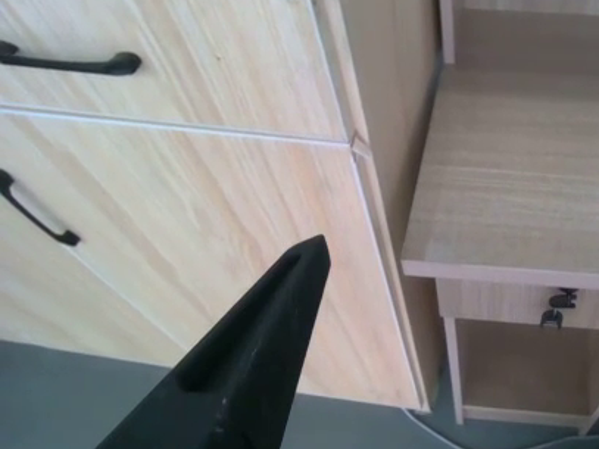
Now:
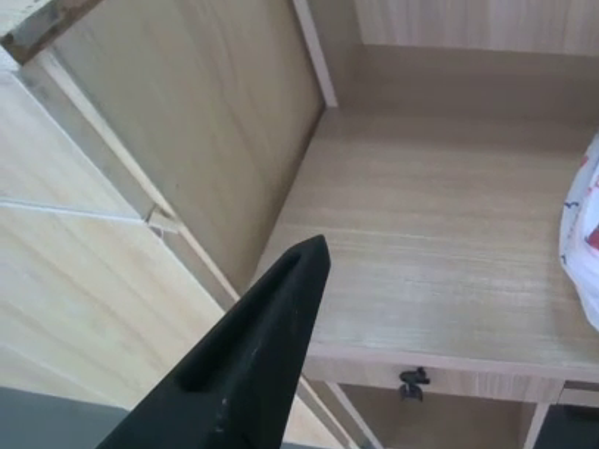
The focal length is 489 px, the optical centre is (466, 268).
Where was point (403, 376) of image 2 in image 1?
[553, 299]
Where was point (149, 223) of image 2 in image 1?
[352, 147]
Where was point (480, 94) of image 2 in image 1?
[586, 53]
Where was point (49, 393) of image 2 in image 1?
[122, 361]
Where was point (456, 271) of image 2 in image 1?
[598, 204]
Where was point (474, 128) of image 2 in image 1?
[587, 83]
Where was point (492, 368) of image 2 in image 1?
out of view
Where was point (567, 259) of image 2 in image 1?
out of view
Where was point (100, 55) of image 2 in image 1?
out of view
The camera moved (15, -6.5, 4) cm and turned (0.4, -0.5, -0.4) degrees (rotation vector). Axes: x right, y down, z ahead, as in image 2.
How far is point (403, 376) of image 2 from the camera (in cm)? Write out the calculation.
In image 1: (553, 299)
Lens distortion: small
Corrected for the turn = (553, 299) rotated by (-0.4, 0.5, 0.4) degrees = (557, 303)
Parallax in x = 557 - 403 = 154 px
Pixels from centre = 557 - 466 = 91 px
Depth = (focal length * move right - pixels from centre * move ahead) / parallax = (489 * 15 - 91 * 4) / 154 = (7335 - 364) / 154 = 6971 / 154 = 45.3 cm
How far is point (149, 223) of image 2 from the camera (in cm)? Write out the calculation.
In image 1: (352, 147)
Lens distortion: small
Corrected for the turn = (352, 147) rotated by (-0.4, 0.5, 0.4) degrees = (358, 150)
Parallax in x = 358 - 149 = 209 px
Pixels from centre = 358 - 466 = -108 px
Depth = (focal length * move right - pixels from centre * move ahead) / parallax = (489 * 15 - (-108) * 4) / 209 = (7335 - (-432)) / 209 = 7767 / 209 = 37.2 cm
